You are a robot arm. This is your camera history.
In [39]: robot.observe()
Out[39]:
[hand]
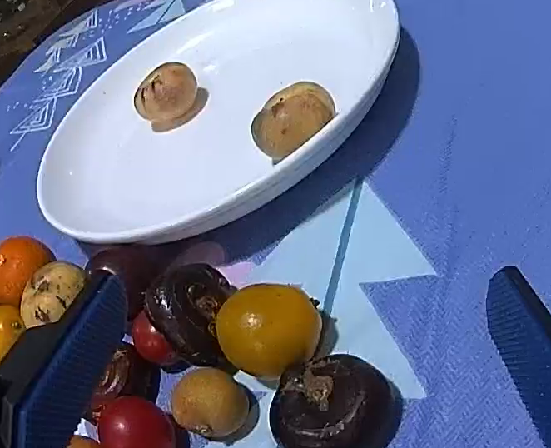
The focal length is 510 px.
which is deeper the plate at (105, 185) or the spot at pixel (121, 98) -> the spot at pixel (121, 98)
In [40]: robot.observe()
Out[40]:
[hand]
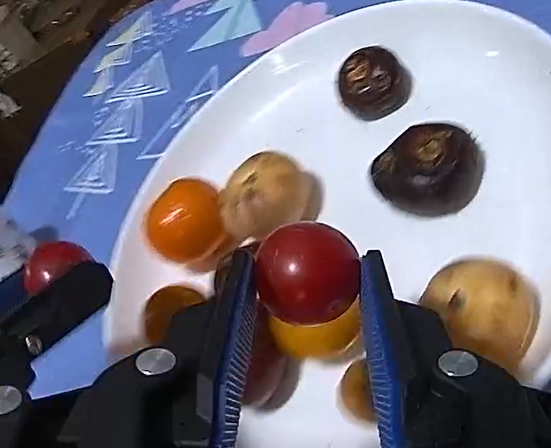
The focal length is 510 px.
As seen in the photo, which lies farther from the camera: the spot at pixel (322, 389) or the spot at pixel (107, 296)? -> the spot at pixel (322, 389)
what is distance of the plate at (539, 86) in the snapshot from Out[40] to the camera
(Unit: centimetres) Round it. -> roughly 19 centimeters
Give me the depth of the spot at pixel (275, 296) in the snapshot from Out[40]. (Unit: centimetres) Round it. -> roughly 13 centimeters
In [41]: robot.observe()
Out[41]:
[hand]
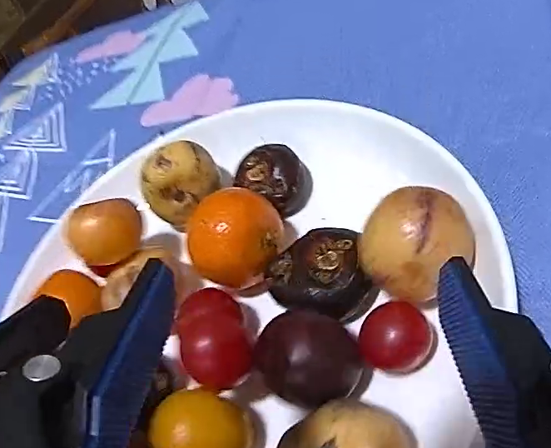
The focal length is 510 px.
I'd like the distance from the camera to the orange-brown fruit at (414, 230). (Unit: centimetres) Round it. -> roughly 18 centimeters
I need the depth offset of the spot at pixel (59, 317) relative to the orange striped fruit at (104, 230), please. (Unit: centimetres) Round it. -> roughly -7 centimeters
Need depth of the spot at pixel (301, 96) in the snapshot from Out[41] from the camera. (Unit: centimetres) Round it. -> roughly 33 centimeters
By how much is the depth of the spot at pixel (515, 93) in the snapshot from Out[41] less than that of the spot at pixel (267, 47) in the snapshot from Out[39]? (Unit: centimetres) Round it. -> 11 centimeters
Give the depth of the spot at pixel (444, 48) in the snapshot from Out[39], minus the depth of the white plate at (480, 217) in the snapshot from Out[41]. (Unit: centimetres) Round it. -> 10 centimeters
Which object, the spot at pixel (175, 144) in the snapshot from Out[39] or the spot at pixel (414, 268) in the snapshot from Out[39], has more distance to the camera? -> the spot at pixel (175, 144) in the snapshot from Out[39]
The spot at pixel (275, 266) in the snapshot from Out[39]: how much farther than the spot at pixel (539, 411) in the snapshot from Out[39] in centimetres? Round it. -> roughly 15 centimeters
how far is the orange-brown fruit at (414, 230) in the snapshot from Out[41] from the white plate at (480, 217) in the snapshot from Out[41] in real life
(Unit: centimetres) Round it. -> roughly 3 centimeters
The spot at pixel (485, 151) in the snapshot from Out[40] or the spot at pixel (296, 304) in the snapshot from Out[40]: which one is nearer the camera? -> the spot at pixel (296, 304) in the snapshot from Out[40]
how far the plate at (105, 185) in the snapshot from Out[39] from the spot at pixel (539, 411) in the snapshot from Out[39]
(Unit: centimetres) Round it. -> roughly 30 centimeters
